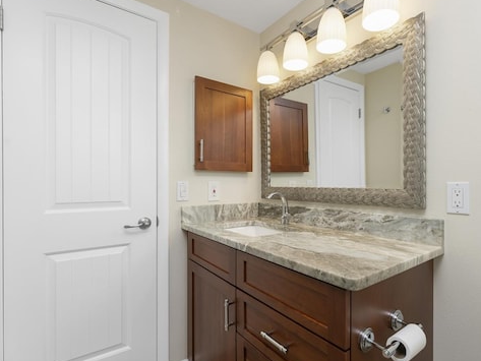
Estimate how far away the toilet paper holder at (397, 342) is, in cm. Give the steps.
Edges: (363, 351), (412, 322)
Actual size: about 16.1 cm
Size in pixels = sqrt((412 - 363)^2 + (351 - 322)^2) = 57 px
Focal length: about 280 px
Depth = focal length * actual size / size in pixels = 280 * 16.1 / 57 = 79.1 cm
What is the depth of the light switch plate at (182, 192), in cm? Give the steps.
Edges: (182, 181), (182, 201)
Actual size: about 12.5 cm
Size in pixels = 201 - 181 = 20 px
Depth = focal length * actual size / size in pixels = 280 * 12.5 / 20 = 175.0 cm
